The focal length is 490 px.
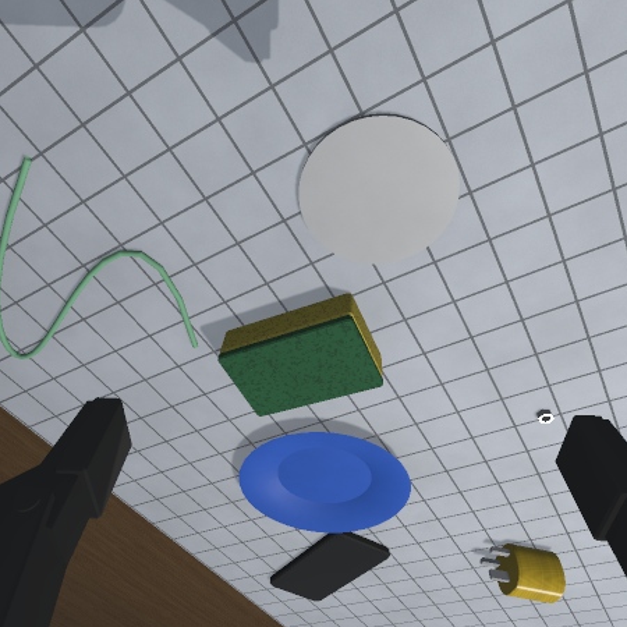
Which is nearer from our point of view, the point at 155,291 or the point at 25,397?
the point at 155,291

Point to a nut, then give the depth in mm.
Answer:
(545, 415), 367 mm

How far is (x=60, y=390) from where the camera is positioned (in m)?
0.39

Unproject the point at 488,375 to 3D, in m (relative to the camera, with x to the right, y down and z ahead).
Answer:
(0.124, 0.044, 0.353)

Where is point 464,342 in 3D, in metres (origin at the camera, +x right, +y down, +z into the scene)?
(0.102, 0.019, 0.335)

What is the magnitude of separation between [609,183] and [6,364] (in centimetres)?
42.5

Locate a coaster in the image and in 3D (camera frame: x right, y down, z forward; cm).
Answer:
(379, 188), at (3.6, -6.8, 26.7)

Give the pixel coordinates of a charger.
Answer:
(527, 573)

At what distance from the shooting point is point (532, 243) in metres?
0.29

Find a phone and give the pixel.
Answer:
(329, 564)

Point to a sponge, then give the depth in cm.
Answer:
[303, 357], 31.2 cm

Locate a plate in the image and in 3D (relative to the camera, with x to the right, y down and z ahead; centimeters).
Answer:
(325, 482), at (1.0, 14.9, 43.8)

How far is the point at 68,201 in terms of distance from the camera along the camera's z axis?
286mm

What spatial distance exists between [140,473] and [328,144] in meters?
0.35

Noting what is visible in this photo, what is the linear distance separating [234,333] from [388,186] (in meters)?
0.14

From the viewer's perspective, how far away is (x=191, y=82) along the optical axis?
0.792 feet

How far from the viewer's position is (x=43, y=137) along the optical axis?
263 millimetres

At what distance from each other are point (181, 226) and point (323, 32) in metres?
0.13

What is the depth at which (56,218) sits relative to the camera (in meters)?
0.29

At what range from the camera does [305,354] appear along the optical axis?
311mm

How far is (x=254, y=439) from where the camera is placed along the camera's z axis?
0.41 metres
